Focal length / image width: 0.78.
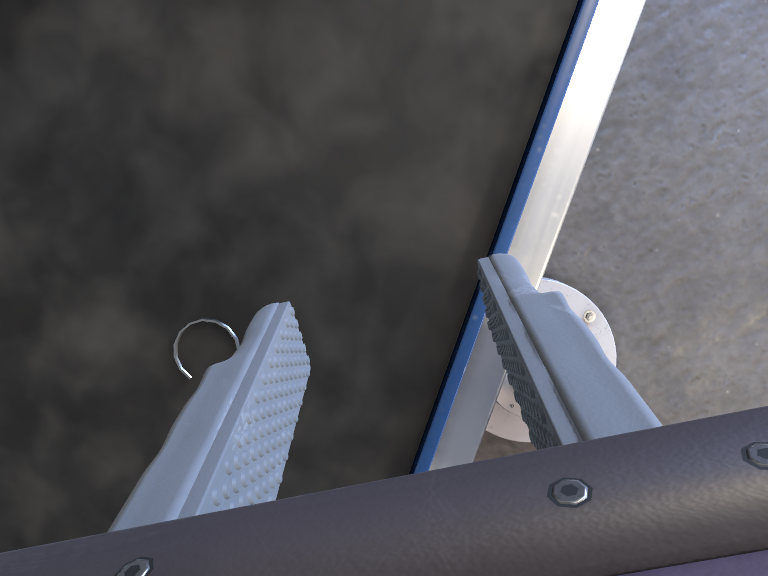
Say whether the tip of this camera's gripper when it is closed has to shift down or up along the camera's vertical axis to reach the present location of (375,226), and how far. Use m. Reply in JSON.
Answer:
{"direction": "up", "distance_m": 0.044}

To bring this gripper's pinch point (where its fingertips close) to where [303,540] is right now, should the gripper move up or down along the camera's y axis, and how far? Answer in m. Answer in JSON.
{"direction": "down", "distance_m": 0.020}

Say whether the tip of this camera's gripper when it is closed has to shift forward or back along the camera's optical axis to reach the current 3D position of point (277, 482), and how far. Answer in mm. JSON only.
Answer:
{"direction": "back", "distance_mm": 49}

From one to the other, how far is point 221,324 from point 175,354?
3.5 cm

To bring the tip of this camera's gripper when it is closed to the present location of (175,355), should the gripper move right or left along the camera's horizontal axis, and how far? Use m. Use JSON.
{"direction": "left", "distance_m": 0.129}

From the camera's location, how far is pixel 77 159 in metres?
0.356

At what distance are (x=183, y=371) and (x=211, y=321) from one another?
0.119 feet

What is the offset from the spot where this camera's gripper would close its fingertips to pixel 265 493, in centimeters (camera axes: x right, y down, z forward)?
(-2.7, 3.5, -5.8)

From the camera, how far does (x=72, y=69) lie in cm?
34.9

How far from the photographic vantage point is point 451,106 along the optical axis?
0.342m

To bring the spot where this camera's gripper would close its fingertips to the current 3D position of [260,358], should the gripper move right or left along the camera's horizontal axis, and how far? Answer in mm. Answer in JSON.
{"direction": "left", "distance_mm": 32}

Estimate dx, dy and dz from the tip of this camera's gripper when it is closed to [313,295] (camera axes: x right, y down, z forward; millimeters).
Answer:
(-44, -4, 175)

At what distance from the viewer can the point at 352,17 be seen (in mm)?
338

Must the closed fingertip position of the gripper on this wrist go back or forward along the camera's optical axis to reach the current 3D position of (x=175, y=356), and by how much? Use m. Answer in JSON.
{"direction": "forward", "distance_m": 0.181}

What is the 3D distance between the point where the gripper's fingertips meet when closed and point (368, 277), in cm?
17.3

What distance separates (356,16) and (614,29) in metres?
0.156

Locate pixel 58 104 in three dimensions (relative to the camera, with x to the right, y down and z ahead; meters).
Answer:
(-0.190, -0.107, 0.352)

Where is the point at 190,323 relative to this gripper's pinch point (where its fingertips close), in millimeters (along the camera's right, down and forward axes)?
(-119, 13, 178)

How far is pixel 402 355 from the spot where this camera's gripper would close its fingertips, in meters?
0.180

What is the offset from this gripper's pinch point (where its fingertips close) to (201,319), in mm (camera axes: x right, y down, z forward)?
(-112, 11, 178)
